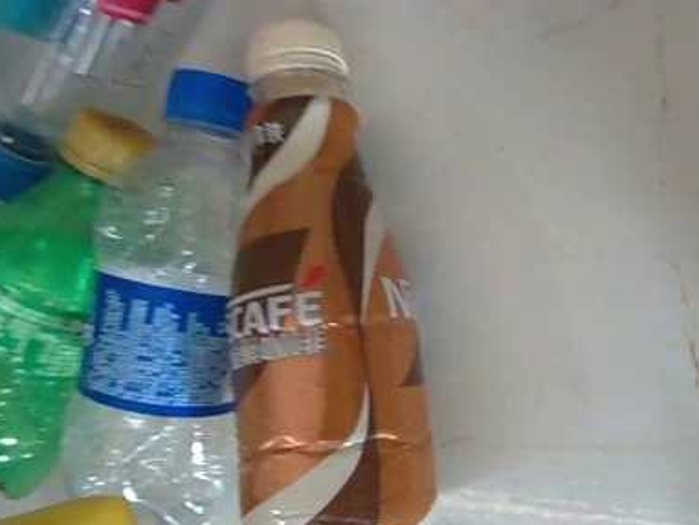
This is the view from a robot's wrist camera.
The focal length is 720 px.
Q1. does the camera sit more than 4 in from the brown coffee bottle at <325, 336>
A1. yes

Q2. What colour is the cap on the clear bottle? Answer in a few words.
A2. Bright blue

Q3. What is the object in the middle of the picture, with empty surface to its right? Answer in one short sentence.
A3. It is a bottle of Nescafé coffee.

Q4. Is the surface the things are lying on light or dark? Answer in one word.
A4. Light

